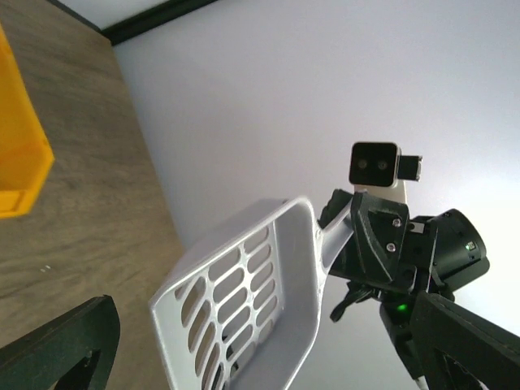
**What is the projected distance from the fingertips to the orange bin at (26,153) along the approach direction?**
0.214 metres

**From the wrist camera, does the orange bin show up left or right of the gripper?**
left

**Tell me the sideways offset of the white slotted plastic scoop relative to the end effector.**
left 0.013 metres

